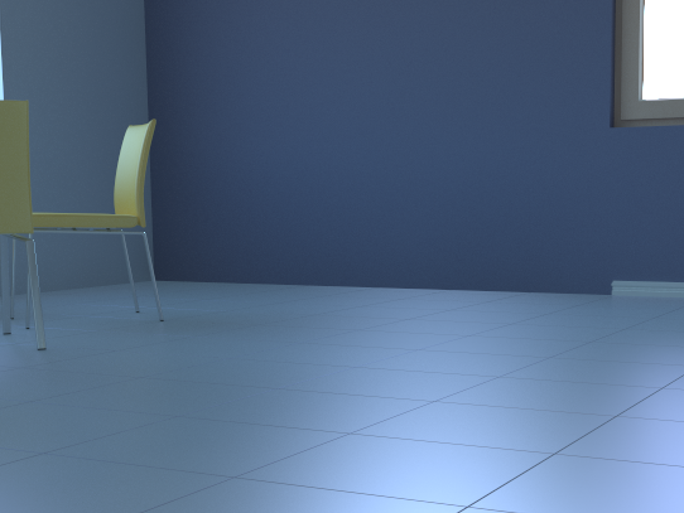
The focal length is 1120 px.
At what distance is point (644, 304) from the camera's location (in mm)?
4333

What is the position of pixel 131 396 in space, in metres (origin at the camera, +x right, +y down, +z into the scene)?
(-0.45, 0.30, 2.44)

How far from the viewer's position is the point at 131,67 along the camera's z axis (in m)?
5.88

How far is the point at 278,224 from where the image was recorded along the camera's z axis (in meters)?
5.61

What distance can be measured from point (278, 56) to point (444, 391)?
343 centimetres

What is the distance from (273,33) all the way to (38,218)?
214cm

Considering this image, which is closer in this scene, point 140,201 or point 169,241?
point 140,201

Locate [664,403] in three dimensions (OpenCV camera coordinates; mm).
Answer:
(655, 299, 2225)

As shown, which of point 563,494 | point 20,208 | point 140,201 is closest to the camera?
point 563,494

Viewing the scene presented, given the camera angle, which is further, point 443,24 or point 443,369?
point 443,24

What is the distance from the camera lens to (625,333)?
3410mm

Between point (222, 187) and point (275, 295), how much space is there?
994 mm

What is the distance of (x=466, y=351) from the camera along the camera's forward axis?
10.1 feet

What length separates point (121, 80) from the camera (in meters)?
5.81

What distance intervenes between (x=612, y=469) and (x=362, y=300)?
300 centimetres

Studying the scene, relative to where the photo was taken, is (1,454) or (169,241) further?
(169,241)

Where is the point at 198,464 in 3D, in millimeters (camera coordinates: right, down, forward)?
(-229, 333, 1786)

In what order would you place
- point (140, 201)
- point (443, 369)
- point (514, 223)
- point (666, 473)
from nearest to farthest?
point (666, 473) → point (443, 369) → point (140, 201) → point (514, 223)

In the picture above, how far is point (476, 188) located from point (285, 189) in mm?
1022

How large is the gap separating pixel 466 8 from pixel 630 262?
1.36 meters

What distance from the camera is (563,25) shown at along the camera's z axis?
15.8ft

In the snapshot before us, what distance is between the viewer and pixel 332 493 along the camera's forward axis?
159 centimetres

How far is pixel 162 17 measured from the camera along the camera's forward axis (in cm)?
590
